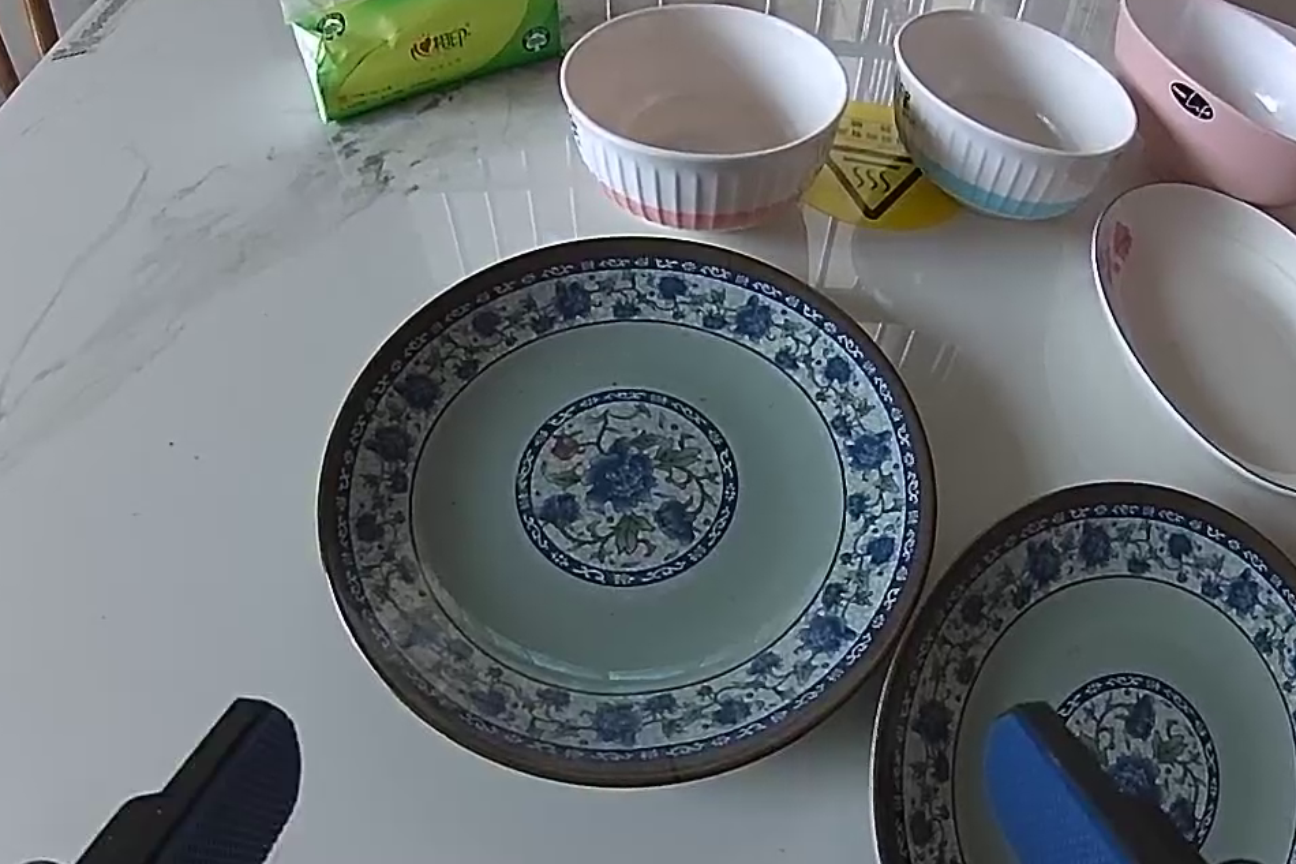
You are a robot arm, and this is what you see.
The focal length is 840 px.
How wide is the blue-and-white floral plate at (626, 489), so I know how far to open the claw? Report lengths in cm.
About 19.5 cm across.
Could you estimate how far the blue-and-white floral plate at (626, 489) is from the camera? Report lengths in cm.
Estimated at 27.7 cm.
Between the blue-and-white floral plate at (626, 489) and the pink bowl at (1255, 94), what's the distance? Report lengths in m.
Around 0.423 m, point to point.
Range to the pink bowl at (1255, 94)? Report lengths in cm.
The depth is 34.8 cm.
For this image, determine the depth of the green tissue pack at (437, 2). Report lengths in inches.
Roughly 14.3 in from the viewpoint.
